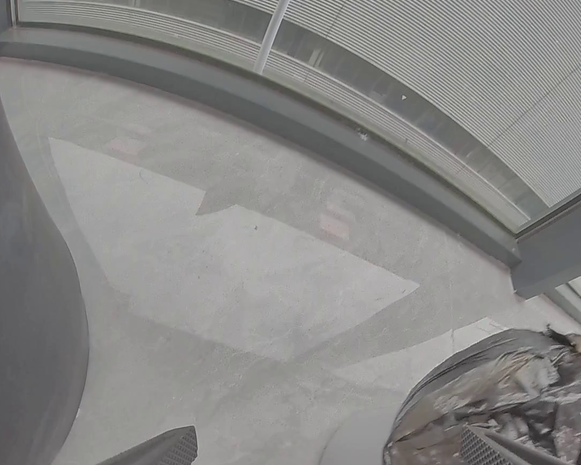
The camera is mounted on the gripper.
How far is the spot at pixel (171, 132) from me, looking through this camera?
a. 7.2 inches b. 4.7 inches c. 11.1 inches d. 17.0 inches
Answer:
d. 17.0 inches
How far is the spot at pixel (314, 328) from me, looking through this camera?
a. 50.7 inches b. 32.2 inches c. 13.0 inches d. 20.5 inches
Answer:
c. 13.0 inches
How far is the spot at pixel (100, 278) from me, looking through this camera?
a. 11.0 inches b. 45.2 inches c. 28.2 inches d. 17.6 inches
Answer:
a. 11.0 inches
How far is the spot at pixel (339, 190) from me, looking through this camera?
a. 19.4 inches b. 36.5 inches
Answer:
a. 19.4 inches
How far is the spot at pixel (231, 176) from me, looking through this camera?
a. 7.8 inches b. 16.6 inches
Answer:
b. 16.6 inches
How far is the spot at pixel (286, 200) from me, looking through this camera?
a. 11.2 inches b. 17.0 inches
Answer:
b. 17.0 inches
